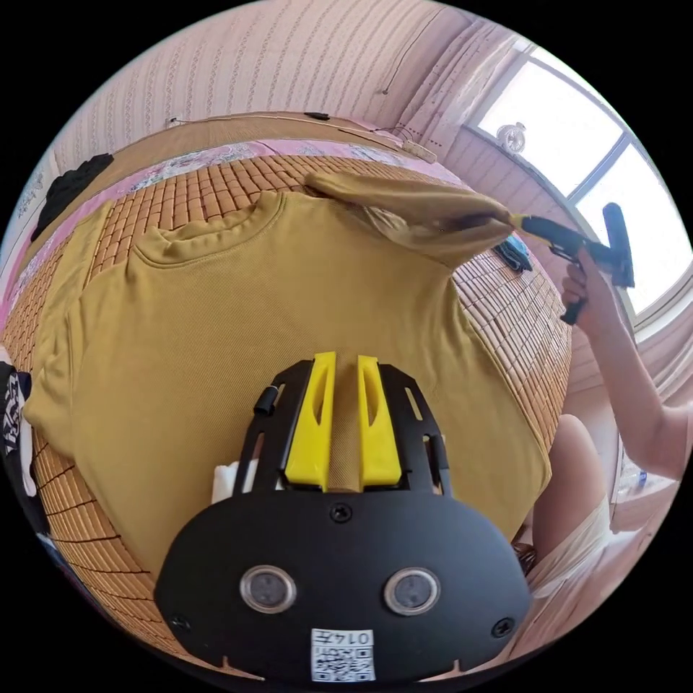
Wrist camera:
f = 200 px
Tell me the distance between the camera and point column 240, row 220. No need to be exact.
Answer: Point column 240, row 220 has a depth from the camera of 20 cm.
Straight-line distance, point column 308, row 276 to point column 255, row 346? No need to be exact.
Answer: Measured in 3D, the distance from point column 308, row 276 to point column 255, row 346 is 9 cm.
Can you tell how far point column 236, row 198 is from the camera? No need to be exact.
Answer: The distance between the lens and point column 236, row 198 is 22 cm.
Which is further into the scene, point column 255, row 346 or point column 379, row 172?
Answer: Of point column 255, row 346 and point column 379, row 172, the more remote from the camera is point column 379, row 172.
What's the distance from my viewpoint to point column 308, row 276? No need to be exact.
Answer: From where the picture was taken, point column 308, row 276 is about 19 cm away.
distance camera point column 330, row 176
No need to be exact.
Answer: The distance between the camera and point column 330, row 176 comes out to 26 cm.
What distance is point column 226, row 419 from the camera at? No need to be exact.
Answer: The estimated depth of point column 226, row 419 from the camera is 12 cm.
